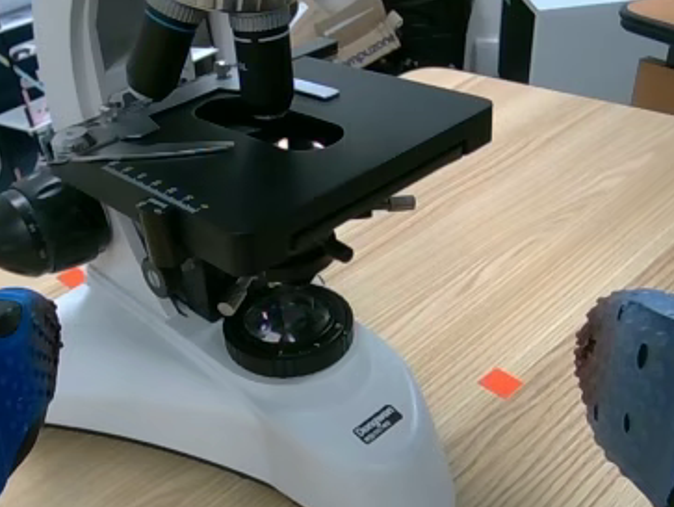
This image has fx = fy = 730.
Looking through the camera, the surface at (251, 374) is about 13.6 in away.
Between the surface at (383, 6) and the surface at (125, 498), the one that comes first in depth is the surface at (125, 498).
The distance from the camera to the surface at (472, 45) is 96.0 in.
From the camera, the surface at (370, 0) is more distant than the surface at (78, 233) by 70.2 in.
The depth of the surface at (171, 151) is 11.3 in.
